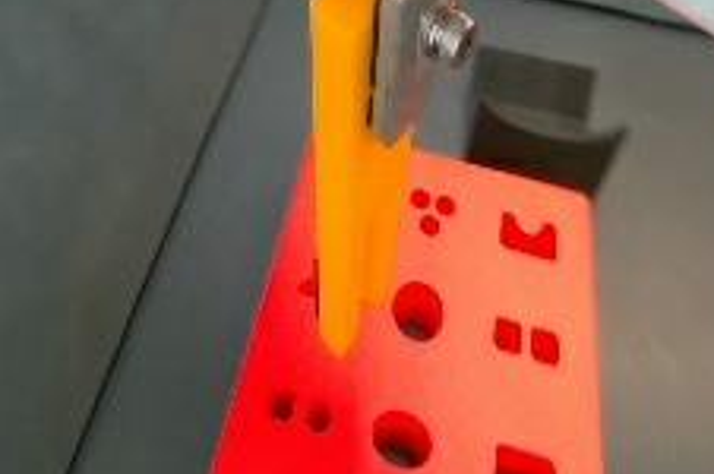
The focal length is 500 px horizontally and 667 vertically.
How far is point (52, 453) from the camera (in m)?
0.333
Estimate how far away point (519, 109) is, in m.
0.502
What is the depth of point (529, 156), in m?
0.431
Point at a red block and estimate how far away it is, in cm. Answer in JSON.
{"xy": [459, 437], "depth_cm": 30.6}
